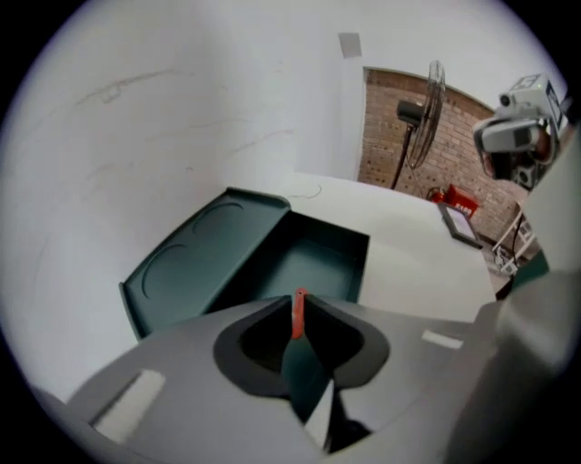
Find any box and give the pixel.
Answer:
[309, 262]
